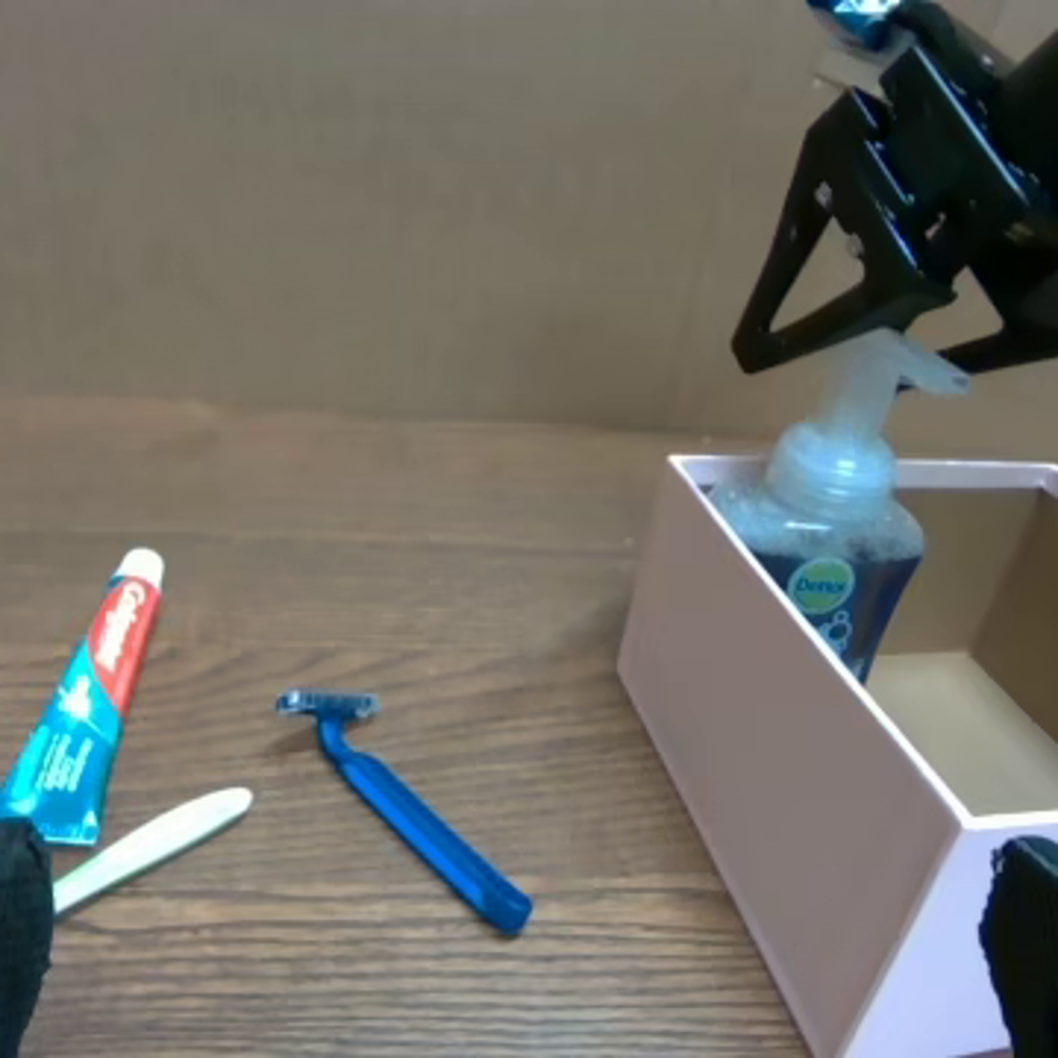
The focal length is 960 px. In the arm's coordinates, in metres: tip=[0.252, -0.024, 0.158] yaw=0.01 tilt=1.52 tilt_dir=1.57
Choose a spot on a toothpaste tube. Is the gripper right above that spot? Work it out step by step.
Toothpaste tube: pixel (63, 768)
Going straight down, the gripper lands: below the picture
Offset right in the picture ≈ -0.123 m
Offset up in the picture ≈ 0.160 m
Picture right, in the arm's axes = (cos(yaw), sin(yaw)) = (cos(0.01), sin(0.01)) = (1.000, 0.010)
Picture up, in the arm's axes = (-sin(yaw), cos(yaw)) = (-0.010, 1.000)
Move = offset right × picture right + offset up × picture up = -0.123 × (1.000, 0.010) + 0.160 × (-0.010, 1.000) = (-0.125, 0.159) m
Target = tip + move = (0.252, -0.024) + (-0.125, 0.159) = (0.127, 0.135) m
Distance to move = √((-0.125)² + 0.159²) = 0.202 m
Lined up (within 0.02 m)? 0.202 ≥ 0.02, so no
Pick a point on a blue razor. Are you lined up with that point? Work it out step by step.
Blue razor: pixel (336, 706)
Going straight down, the gripper lands: below the picture
Offset right in the picture ≈ -0.045 m
Offset up in the picture ≈ 0.208 m
Picture right, in the arm's axes = (cos(yaw), sin(yaw)) = (cos(0.01), sin(0.01)) = (1.000, 0.010)
Picture up, in the arm's axes = (-sin(yaw), cos(yaw)) = (-0.010, 1.000)
Move = offset right × picture right + offset up × picture up = -0.045 × (1.000, 0.010) + 0.208 × (-0.010, 1.000) = (-0.047, 0.208) m
Target = tip + move = (0.252, -0.024) + (-0.047, 0.208) = (0.205, 0.184) m
Distance to move = √((-0.047)² + 0.208²) = 0.213 m
Lined up (within 0.02 m)? 0.213 ≥ 0.02, so no
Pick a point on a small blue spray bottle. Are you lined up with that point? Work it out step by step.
Small blue spray bottle: pixel (821, 518)
Going straight down, the gripper lands: below the picture
Offset right in the picture ≈ 0.112 m
Offset up in the picture ≈ 0.220 m
Picture right, in the arm's axes = (cos(yaw), sin(yaw)) = (cos(0.01), sin(0.01)) = (1.000, 0.010)
Picture up, in the arm's axes = (-sin(yaw), cos(yaw)) = (-0.010, 1.000)
Move = offset right × picture right + offset up × picture up = 0.112 × (1.000, 0.010) + 0.220 × (-0.010, 1.000) = (0.110, 0.221) m
Target = tip + move = (0.252, -0.024) + (0.110, 0.221) = (0.362, 0.197) m
Distance to move = √(0.110² + 0.221²) = 0.247 m
Lined up (within 0.02 m)? 0.247 ≥ 0.02, so no
